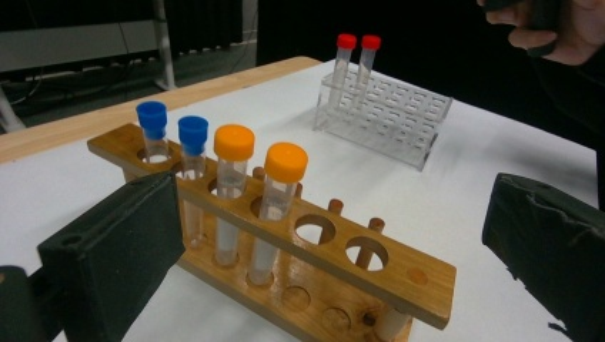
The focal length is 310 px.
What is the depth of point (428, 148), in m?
0.363
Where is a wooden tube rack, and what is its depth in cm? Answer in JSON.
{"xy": [326, 297], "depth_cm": 21.6}
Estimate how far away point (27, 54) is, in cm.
131.2
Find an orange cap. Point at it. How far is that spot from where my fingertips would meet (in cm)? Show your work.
Where the fingertips would meet: pixel (328, 192), depth ≈ 11.4 cm
Orange cap: pixel (234, 136), depth ≈ 16.2 cm
Forward = object depth - fingertip depth = 16.2 - 11.4 = 4.8 cm
Right of the fingertips ≈ -4.5 cm
Down from the fingertips ≈ -2.6 cm
Total distance = sqrt(forward^2 + right^2 + down^2) = sqrt(4.8^2 + (-4.5)^2 + (-2.6)^2) = 7.1 cm
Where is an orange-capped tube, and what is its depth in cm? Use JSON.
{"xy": [286, 160], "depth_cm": 15.2}
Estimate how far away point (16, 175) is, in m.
0.292
